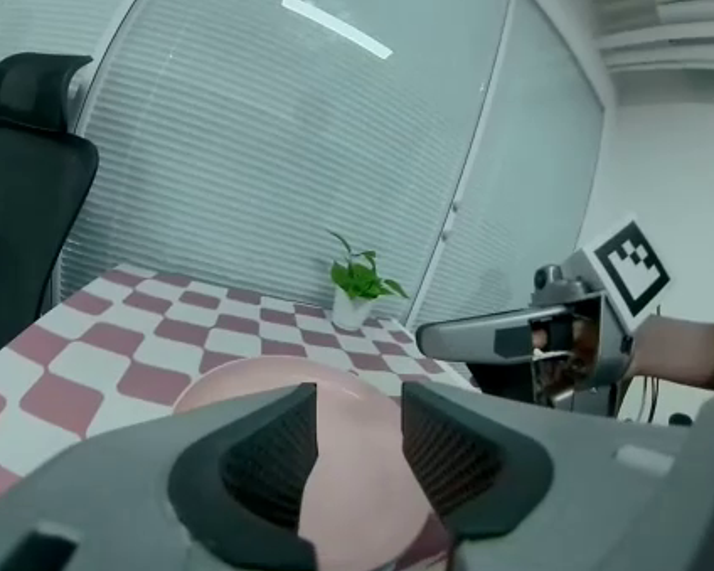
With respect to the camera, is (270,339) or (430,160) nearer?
(270,339)

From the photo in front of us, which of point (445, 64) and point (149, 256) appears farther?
point (445, 64)

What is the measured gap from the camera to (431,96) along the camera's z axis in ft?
2.194

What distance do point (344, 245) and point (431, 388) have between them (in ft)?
2.162

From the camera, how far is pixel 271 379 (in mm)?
312

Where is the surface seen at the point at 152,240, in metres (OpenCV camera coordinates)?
(-0.518, -0.106, 0.535)

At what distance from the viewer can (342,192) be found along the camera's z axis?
0.683m

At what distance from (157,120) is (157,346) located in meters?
0.528

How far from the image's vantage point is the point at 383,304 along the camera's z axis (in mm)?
855

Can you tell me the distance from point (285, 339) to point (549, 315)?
17.75 inches

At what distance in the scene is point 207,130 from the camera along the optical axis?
49.7cm

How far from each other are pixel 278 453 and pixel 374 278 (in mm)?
565

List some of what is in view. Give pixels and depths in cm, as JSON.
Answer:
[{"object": "plate", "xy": [245, 378], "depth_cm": 28.8}]

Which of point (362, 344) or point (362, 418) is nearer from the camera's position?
point (362, 418)

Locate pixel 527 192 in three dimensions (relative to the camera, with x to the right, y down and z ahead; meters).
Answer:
(0.777, -0.409, 0.975)

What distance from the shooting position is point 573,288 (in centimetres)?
14.4

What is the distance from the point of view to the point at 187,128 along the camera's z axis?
477 mm

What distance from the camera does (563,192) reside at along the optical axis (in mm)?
1097
